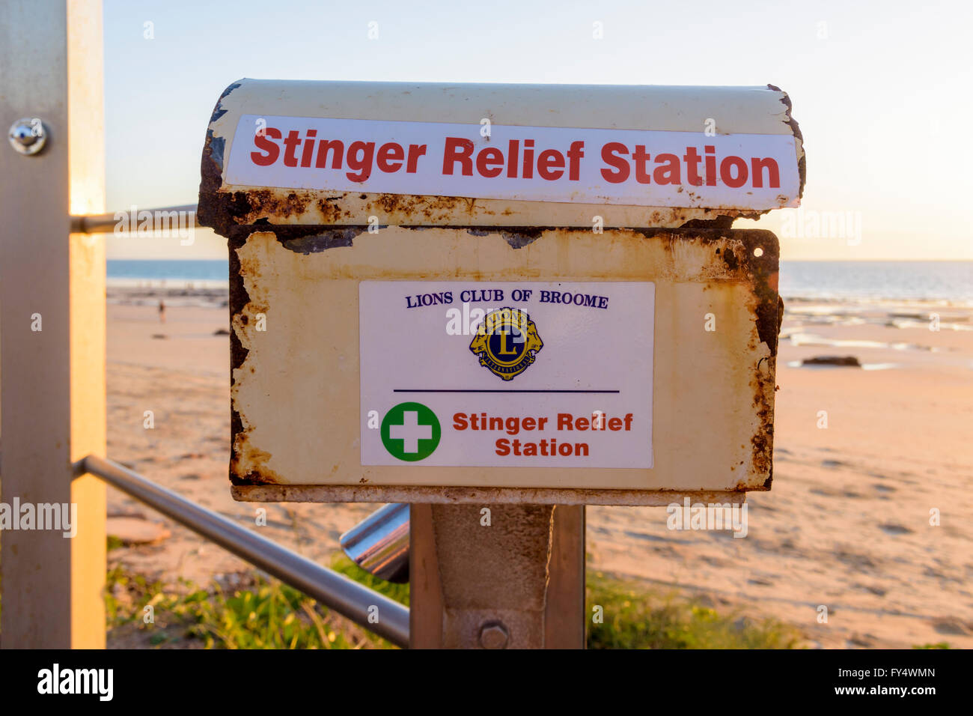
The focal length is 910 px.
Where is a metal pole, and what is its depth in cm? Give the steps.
Pixel: (266, 554)
Endpoints: (84, 457), (406, 630)
Span in pixels = √((406 - 84)² + (630 - 457)²) = 366 px
Real span ≈ 33.4 cm
Distance = focal length · real span / span in pixels = 910 · 33.4 / 366 = 83.0 cm
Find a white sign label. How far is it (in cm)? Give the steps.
Pixel: (514, 161)
Endpoints: (230, 153), (798, 177)
Span in pixels = √((798 - 230)² + (177 - 153)²) = 569 px
Real span ≈ 39.0 cm
Distance = focal length · real span / span in pixels = 910 · 39.0 / 569 = 62.4 cm
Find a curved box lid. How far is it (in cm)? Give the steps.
Pixel: (496, 157)
Endpoints: (204, 157), (803, 152)
Span in pixels = √((803 - 204)² + (157 - 152)²) = 599 px
Real span ≈ 41.2 cm
Distance = focal length · real span / span in pixels = 910 · 41.2 / 599 = 62.6 cm
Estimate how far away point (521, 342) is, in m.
0.608
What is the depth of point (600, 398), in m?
0.613
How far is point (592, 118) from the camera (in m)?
0.640
